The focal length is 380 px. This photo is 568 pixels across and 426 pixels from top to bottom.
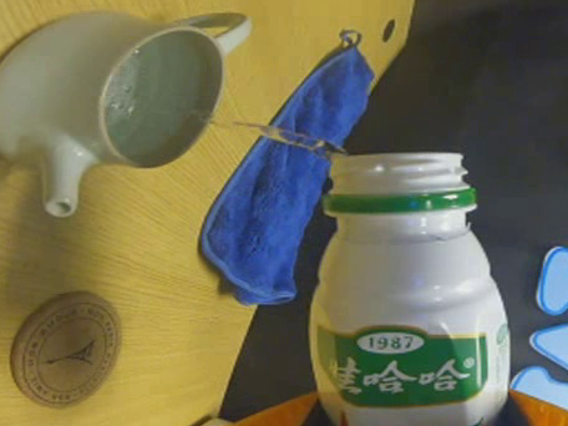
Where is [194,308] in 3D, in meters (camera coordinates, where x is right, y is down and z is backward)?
(-0.093, 0.101, -0.357)

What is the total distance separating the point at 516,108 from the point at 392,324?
2.092ft

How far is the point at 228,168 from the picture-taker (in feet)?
1.16

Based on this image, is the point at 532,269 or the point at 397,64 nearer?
the point at 532,269

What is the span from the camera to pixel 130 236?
0.828ft

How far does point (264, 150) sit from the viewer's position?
1.288ft

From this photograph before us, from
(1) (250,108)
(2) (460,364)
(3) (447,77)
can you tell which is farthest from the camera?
(3) (447,77)

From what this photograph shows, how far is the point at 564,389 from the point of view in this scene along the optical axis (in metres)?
0.36

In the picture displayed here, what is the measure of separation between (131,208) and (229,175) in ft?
0.41

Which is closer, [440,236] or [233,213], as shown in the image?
[440,236]

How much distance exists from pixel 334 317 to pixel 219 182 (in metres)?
0.27

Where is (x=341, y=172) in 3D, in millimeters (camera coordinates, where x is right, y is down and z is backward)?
(16, -13, -104)

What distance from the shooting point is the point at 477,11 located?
0.59 meters

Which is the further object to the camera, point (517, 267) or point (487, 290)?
point (517, 267)

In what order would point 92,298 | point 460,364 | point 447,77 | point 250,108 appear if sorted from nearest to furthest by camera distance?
point 460,364 → point 92,298 → point 250,108 → point 447,77

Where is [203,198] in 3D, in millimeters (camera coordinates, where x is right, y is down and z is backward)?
(-73, -16, -330)

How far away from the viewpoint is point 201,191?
32.3 cm

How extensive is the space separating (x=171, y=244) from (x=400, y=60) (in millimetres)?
625

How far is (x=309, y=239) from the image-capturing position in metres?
0.52

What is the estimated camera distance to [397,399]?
0.09 meters

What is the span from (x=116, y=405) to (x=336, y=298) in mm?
278

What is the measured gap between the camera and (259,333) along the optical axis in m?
0.48

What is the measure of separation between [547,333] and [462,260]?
0.47 metres
